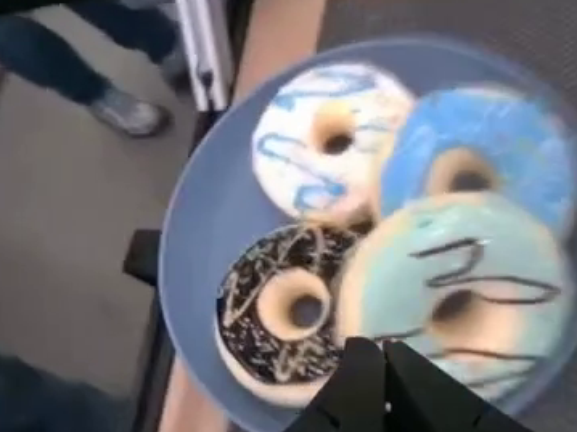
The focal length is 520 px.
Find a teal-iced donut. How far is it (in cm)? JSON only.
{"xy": [455, 281], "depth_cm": 16.2}
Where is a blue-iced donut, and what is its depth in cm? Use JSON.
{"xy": [484, 140], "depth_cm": 18.4}
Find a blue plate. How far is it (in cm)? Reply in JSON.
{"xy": [224, 212], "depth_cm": 24.5}
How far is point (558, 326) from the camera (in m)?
0.17
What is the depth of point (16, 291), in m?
1.39
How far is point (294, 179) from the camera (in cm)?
21.9
